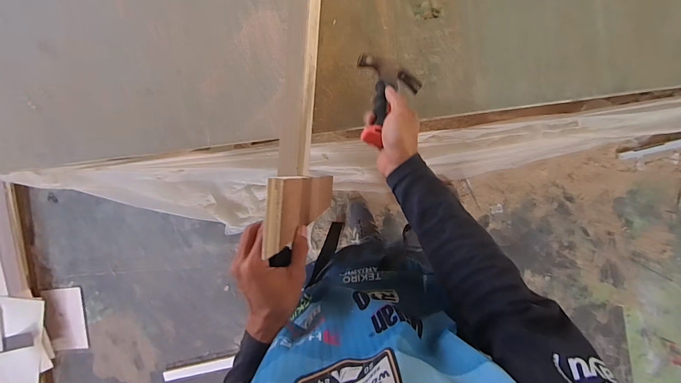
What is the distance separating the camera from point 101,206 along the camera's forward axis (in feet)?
5.099

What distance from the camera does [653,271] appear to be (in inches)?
49.63

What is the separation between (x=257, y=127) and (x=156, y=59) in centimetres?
23.6

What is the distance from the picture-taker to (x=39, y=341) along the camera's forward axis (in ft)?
4.981

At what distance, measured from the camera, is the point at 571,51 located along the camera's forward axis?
0.579 metres

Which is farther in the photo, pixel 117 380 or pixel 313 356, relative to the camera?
pixel 117 380

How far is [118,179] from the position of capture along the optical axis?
1074 mm

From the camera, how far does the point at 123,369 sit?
1.544 m

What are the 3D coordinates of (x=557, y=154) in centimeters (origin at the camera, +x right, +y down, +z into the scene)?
(78.3, -13.4, 127.3)

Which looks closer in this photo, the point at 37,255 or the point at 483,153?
the point at 483,153

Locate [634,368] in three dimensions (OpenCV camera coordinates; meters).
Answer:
(1.065, 0.641, 1.277)

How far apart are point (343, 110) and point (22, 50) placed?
0.643m

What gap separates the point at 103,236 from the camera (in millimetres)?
1551

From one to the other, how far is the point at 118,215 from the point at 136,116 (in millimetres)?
1045

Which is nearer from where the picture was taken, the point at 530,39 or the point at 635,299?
the point at 530,39

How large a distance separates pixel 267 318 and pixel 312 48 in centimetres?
43.3

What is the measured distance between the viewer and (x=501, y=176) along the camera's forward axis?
1.325 metres

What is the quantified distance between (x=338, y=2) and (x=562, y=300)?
131.7cm

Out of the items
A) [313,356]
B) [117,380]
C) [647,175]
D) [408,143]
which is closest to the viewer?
[313,356]

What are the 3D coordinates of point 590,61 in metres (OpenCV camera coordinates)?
(0.412, -0.215, 0.580)

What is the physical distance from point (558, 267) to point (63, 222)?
2.059m

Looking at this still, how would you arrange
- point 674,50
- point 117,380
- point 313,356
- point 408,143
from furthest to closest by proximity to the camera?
1. point 117,380
2. point 674,50
3. point 408,143
4. point 313,356

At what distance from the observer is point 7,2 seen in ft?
2.294
